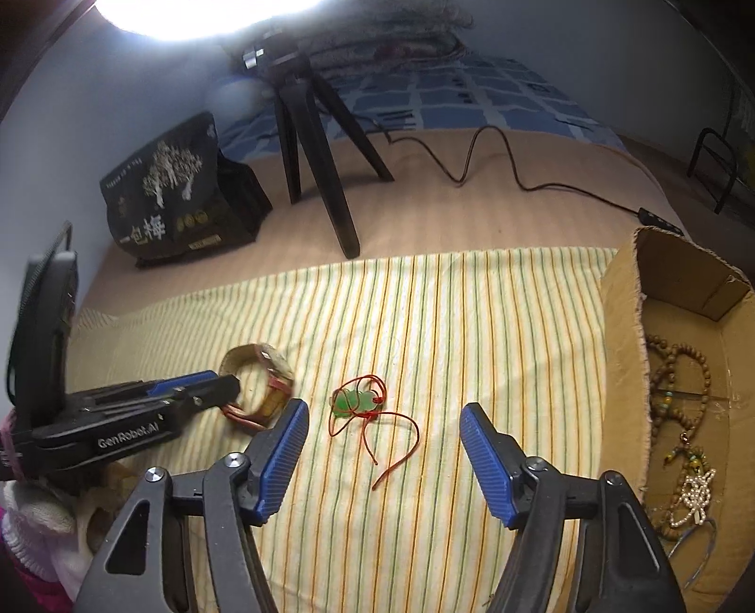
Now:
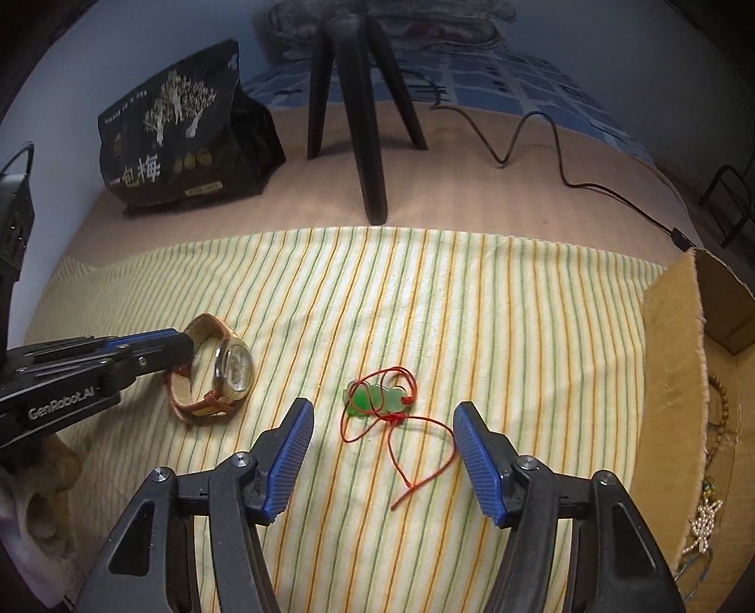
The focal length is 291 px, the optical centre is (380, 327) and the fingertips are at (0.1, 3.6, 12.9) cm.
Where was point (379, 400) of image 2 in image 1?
[355, 402]
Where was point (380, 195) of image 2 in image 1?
[350, 233]
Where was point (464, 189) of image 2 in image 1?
[425, 213]
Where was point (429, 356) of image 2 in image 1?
[395, 363]
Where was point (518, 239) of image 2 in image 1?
[471, 253]
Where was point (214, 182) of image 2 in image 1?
[213, 235]
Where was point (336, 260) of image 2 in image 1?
[318, 295]
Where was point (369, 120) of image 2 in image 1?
[329, 172]
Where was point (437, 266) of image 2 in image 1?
[400, 288]
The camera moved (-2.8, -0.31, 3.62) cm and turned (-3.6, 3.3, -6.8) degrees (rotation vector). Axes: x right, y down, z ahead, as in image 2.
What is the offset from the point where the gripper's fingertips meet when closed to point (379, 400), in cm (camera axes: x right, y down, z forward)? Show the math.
In image 1: (355, 402)
Lens distortion: small
Without the rotation = (355, 402) rotated by (3.6, -3.3, 6.8) degrees = (331, 379)
Shift in x = 331 − 379 = -48 px
Pixels from centre = 331 − 380 = -49 px
Depth = (focal length × move right − pixels from centre × move ahead) ÷ shift = (291 × (-2.8) − (-49) × 3.62) ÷ (-48) = (-814.8 − (-177.38)) ÷ (-48) = -637.42 ÷ (-48) = 13.3 cm
Right of the camera = (x − centre x) × depth ÷ focal length = (379 − 380) × 13.3 ÷ 291 = 0.0 cm
Down from the camera = (y − centre y) × depth ÷ focal length = (400 − 327) × 13.3 ÷ 291 = 3.3 cm
From the fingertips = (right, down, depth) − fingertips = (0.0, 3.3, 13.3) − (0.1, 3.6, 12.9) = (-0.1, -0.3, 0.4) cm
Between the fingers? yes
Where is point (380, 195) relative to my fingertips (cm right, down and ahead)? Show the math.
In image 1: (350, 233)
Lens distortion: small
Without the rotation = (350, 233) rotated by (3.6, -3.3, 6.8) degrees = (345, 208)
Shift in x = 345 − 380 = -35 px
Pixels from centre = 345 − 380 = -35 px
Depth = (focal length × move right − pixels from centre × move ahead) ÷ shift = (291 × (-2.8) − (-35) × 3.62) ÷ (-35) = (-814.8 − (-126.7)) ÷ (-35) = -688.1 ÷ (-35) = 19.7 cm
Right of the camera ≈ 0.0 cm
Down from the camera ≈ -9.6 cm
From the fingertips = (right, down, depth) − fingertips = (0.0, -9.6, 19.7) − (0.1, 3.6, 12.9) = (-0.1, -13.2, 6.8) cm
Between the fingers? no
